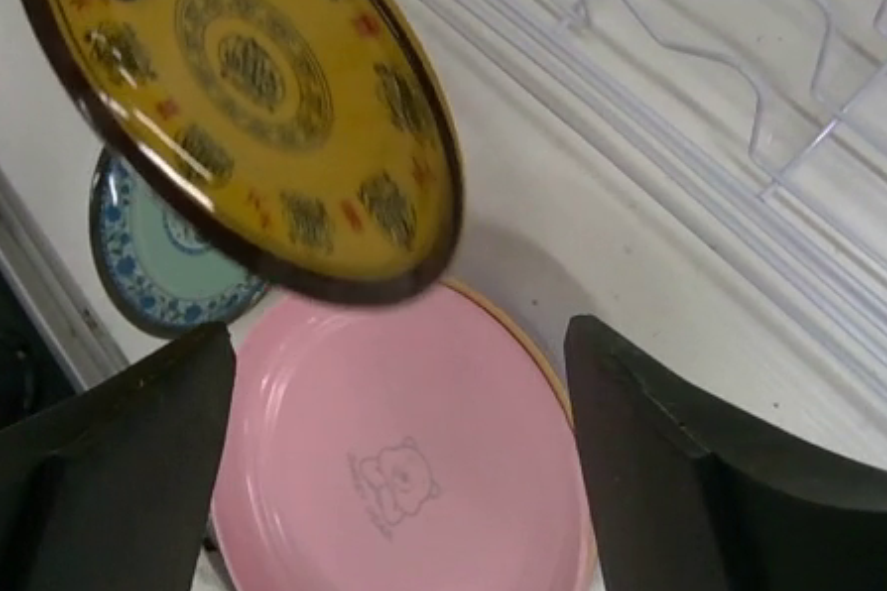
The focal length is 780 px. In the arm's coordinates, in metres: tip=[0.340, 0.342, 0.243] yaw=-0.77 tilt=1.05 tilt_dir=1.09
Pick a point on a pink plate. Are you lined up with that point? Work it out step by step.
Pink plate: at (405, 518)
Spot straight below the gripper: (638, 319)
Offset right in the image ≈ -0.108 m
Offset up in the image ≈ -0.091 m
Image right, in the arm's axes = (cos(yaw), sin(yaw)) = (cos(-0.77), sin(-0.77)) = (0.718, -0.696)
Image up, in the arm's axes = (-sin(yaw), cos(yaw)) = (0.696, 0.718)
Move = offset right × image right + offset up × image up = -0.108 × (0.718, -0.696) + (-0.091) × (0.696, 0.718) = (-0.141, 0.010) m
New position = tip + move = (0.340, 0.342) + (-0.141, 0.010) = (0.199, 0.352) m
Distance to move = √((-0.141)² + 0.010²) = 0.141 m
Lined up (within 0.02 m)? 0.141 ≥ 0.02, so no
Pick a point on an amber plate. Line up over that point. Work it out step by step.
Amber plate: at (237, 52)
Spot straight below the gripper: (638, 319)
Offset right in the image ≈ -0.063 m
Offset up in the image ≈ 0.074 m
Image right, in the arm's axes = (cos(yaw), sin(yaw)) = (cos(-0.77), sin(-0.77)) = (0.718, -0.696)
Image up, in the arm's axes = (-sin(yaw), cos(yaw)) = (0.696, 0.718)
Move = offset right × image right + offset up × image up = -0.063 × (0.718, -0.696) + 0.074 × (0.696, 0.718) = (0.006, 0.097) m
New position = tip + move = (0.340, 0.342) + (0.006, 0.097) = (0.346, 0.439) m
Distance to move = √(0.006² + 0.097²) = 0.097 m
Lined up to begin with (within 0.02 m)? 0.097 ≥ 0.02, so no
